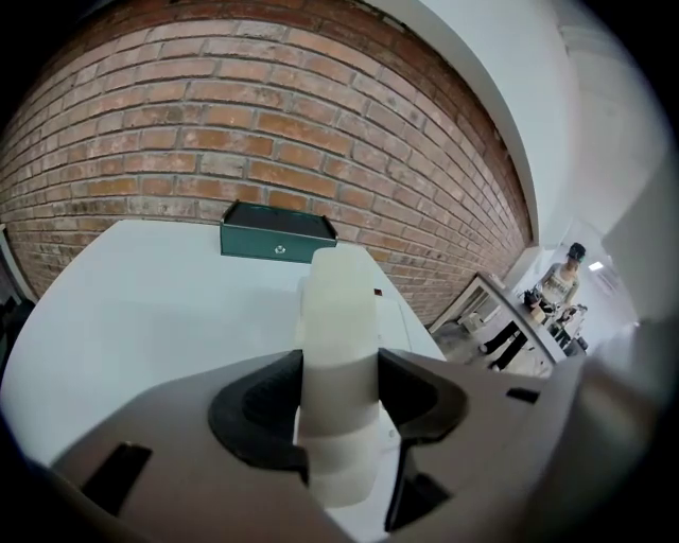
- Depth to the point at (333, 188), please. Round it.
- 42 centimeters from the camera.
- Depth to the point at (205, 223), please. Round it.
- 36 centimeters from the camera.
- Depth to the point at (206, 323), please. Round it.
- 18 centimeters from the camera.
